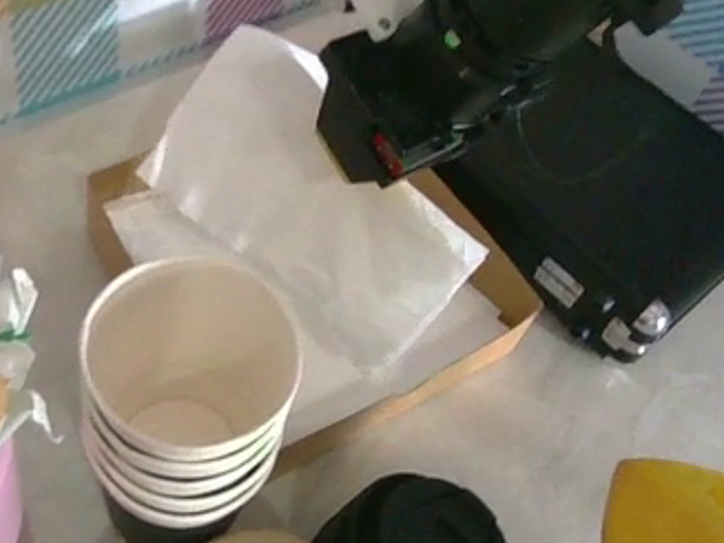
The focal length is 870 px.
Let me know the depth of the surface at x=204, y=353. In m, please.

0.407 m

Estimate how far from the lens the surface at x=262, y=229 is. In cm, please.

49.7 cm

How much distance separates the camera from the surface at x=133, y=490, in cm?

35.7 cm

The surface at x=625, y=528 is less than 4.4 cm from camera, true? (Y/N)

N

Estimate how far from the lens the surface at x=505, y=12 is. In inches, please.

12.8 in

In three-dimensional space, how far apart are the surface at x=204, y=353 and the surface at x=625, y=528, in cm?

32.7 cm

